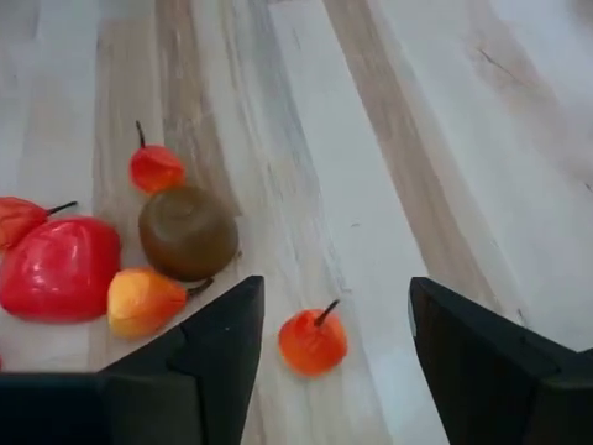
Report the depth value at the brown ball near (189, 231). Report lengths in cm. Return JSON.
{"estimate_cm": 19}
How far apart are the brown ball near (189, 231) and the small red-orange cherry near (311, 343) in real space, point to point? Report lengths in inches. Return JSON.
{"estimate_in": 3}
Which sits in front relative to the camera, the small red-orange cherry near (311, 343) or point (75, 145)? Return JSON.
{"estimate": "small red-orange cherry near (311, 343)"}
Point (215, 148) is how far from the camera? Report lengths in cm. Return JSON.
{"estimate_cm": 25}
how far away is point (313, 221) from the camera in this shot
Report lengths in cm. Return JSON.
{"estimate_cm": 23}
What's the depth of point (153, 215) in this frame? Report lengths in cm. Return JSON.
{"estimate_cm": 20}
